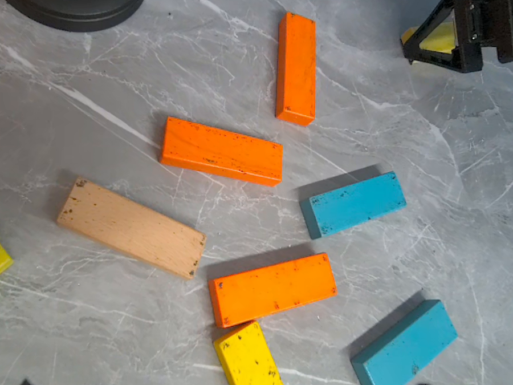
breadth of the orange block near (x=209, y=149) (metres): 0.031
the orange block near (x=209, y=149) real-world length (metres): 0.088
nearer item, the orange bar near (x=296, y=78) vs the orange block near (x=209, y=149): orange block
